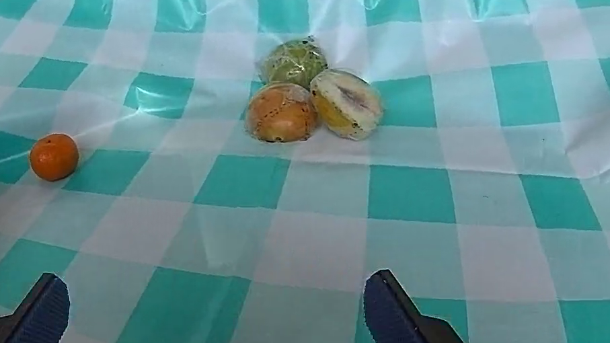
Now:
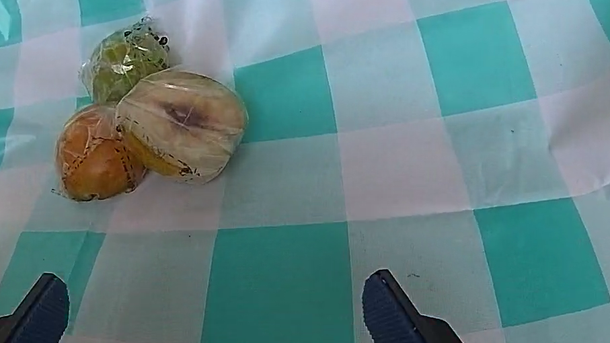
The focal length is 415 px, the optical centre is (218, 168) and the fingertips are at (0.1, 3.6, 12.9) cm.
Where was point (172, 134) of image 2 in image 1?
[347, 104]
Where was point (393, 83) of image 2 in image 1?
[472, 103]
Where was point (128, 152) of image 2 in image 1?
[311, 112]
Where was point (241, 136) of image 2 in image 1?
[380, 118]
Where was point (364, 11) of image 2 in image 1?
[457, 57]
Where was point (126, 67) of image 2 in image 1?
[303, 64]
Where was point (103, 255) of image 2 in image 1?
[291, 171]
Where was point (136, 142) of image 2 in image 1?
[325, 103]
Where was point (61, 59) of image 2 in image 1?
[239, 52]
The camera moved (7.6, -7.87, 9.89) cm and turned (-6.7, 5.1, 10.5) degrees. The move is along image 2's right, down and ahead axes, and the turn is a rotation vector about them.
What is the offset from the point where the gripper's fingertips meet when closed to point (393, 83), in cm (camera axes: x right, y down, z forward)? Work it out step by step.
Same point in image 1: (472, 103)
Lens distortion: too large to triangulate
Depth: about 20.0 cm
Right of the camera: about 9.1 cm
Down from the camera: about -4.5 cm
From the fingertips = (right, down, depth) - fingertips = (9.1, -4.5, 20.0) - (0.1, 3.6, 12.9) = (9.0, -8.1, 7.1) cm
Would closing now pinch that exact spot? no
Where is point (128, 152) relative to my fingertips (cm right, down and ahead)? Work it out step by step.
Same point in image 1: (311, 112)
Lens distortion: small
Without the rotation = (311, 112) rotated by (6.7, -5.1, -10.5) degrees = (259, 50)
Parallax in x = 259 - 128 = 131 px
Pixels from centre = 259 - 218 = 41 px
Depth = (focal length * move right - pixels from centre * move ahead) / parallax = (415 * 7.6 - 41 * 9.89) / 131 = (3154 - 405.49) / 131 = 2748.51 / 131 = 21.0 cm
Right of the camera = (x - centre x) * depth / focal length = (128 - 218) * 21.0 / 415 = -4.6 cm
Down from the camera = (y - centre y) * depth / focal length = (152 - 168) * 21.0 / 415 = -0.8 cm
From the fingertips = (right, down, depth) - fingertips = (-4.6, -0.8, 21.0) - (0.1, 3.6, 12.9) = (-4.7, -4.4, 8.1) cm
Would closing now pinch that exact spot? no
